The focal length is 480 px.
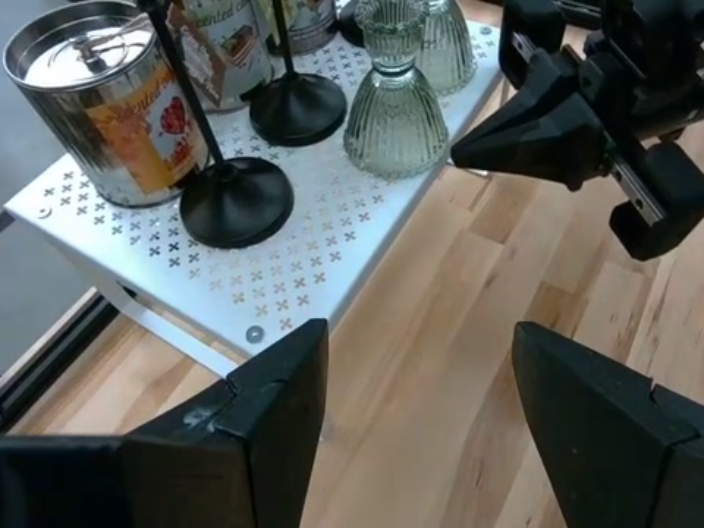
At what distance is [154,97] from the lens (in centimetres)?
26.2

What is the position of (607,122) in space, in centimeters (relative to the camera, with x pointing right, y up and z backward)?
(14.6, 8.1, -26.2)

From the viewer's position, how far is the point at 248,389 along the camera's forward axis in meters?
0.073

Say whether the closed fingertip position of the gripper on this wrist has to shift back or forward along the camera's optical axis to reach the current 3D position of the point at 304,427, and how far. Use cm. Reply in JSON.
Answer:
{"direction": "back", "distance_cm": 2.3}

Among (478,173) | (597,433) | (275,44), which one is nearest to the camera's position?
(597,433)

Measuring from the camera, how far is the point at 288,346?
3.59 inches

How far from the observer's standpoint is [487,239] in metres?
0.457

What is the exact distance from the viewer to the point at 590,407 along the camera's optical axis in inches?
2.84

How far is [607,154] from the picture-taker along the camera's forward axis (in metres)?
0.260

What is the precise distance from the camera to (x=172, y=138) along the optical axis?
0.283 metres

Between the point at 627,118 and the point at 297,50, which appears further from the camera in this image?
the point at 297,50

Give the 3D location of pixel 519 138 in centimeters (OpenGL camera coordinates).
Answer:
(9.7, 7.2, -26.9)

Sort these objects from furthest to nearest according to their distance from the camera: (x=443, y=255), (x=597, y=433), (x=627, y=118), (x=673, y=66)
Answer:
(x=443, y=255), (x=627, y=118), (x=673, y=66), (x=597, y=433)

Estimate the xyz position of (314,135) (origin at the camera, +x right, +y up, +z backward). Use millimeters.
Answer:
(-25, 85, -318)

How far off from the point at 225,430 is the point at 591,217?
47.7 cm

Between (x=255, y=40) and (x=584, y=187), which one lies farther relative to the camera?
(x=584, y=187)

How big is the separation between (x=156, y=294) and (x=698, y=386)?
0.408 m

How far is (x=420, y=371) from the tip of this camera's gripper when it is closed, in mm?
296

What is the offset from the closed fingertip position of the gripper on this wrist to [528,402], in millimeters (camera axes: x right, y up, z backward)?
(20, -9, 14)

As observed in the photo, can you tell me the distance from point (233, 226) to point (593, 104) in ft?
0.717

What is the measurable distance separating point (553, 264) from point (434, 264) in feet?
0.365

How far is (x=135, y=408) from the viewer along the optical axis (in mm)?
398

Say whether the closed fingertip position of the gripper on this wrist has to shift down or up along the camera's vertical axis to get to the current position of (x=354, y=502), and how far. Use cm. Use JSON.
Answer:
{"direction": "down", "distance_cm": 15.5}

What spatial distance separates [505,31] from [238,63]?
184 millimetres

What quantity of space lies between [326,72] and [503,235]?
0.741 feet

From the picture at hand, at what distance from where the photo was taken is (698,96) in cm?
26.0

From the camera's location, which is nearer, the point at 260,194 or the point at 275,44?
the point at 260,194
